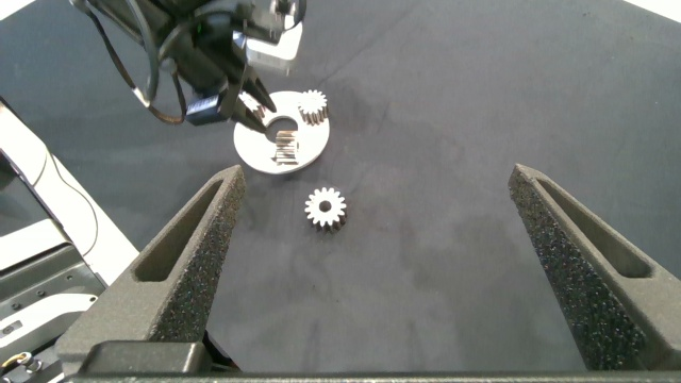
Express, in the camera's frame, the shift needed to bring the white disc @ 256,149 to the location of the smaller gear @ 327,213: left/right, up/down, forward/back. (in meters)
right: 0.101m; down: 0.086m; back: 0.054m
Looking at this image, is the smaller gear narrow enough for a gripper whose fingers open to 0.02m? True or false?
false
